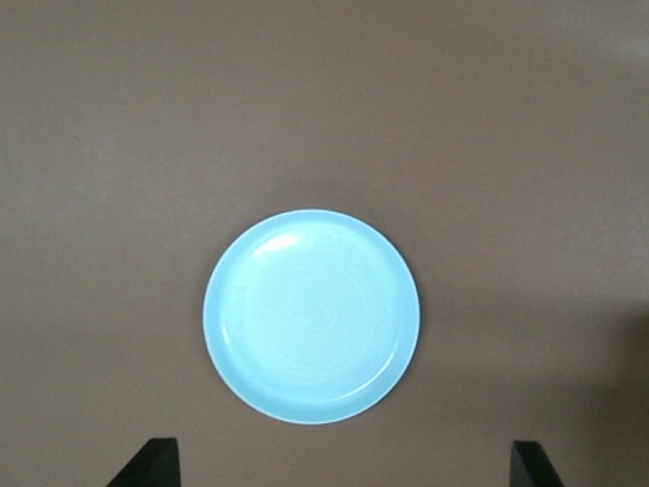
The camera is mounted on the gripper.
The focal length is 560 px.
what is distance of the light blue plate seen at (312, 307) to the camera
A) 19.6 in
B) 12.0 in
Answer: A)
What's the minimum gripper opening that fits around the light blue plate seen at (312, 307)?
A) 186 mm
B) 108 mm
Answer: A)
